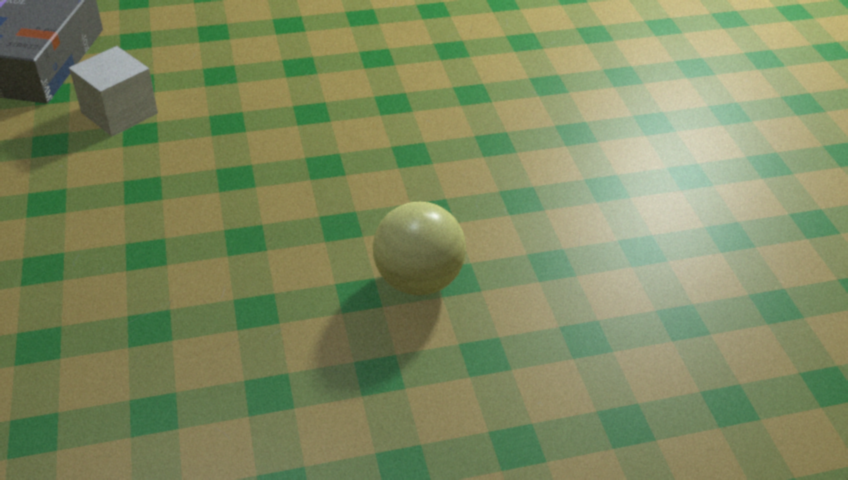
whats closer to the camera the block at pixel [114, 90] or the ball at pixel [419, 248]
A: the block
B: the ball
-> B
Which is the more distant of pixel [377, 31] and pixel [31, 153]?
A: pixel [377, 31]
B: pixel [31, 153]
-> A
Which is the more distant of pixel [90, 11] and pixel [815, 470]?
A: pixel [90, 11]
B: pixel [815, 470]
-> A
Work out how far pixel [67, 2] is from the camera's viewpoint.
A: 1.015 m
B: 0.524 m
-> B
